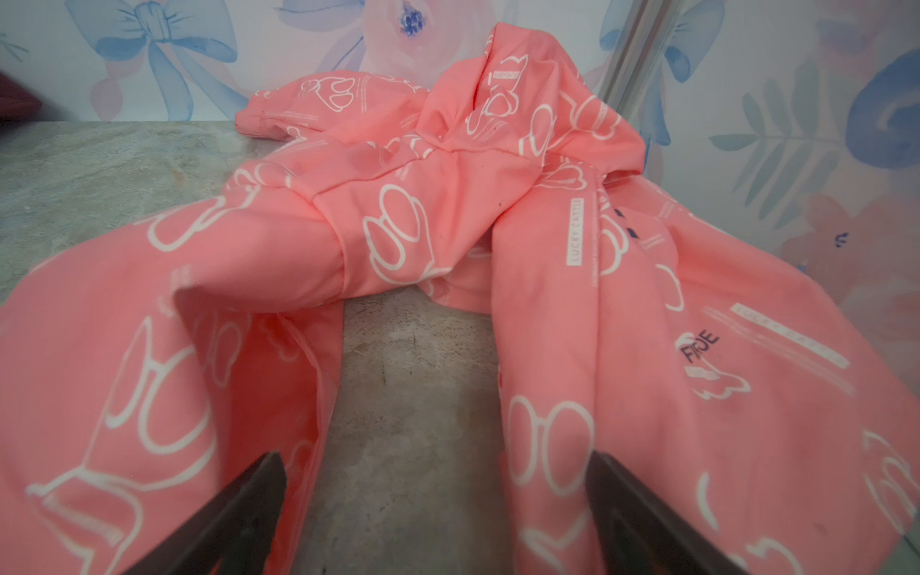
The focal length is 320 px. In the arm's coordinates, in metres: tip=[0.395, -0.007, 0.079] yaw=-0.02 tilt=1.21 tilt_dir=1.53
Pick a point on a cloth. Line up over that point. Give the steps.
Cloth: at (417, 164)
Going straight down, the gripper lands at: (426, 515)
Error right in the picture: about -0.009 m
Error up in the picture: about 0.124 m
Picture right, in the arm's axes = (cos(yaw), sin(yaw)) = (cos(-0.02), sin(-0.02)) = (1.000, -0.020)
Picture up, in the arm's axes = (-sin(yaw), cos(yaw)) = (0.020, 1.000)
Move = error right * picture right + error up * picture up = -0.009 * (1.000, -0.020) + 0.124 * (0.020, 1.000) = (-0.007, 0.124) m
New position = tip + move = (0.395, -0.007) + (-0.007, 0.124) = (0.388, 0.117) m
Distance to move = sqrt((-0.007)^2 + 0.124^2) = 0.124 m
Already lined up (within 0.02 m)? 0.124 >= 0.02, so no
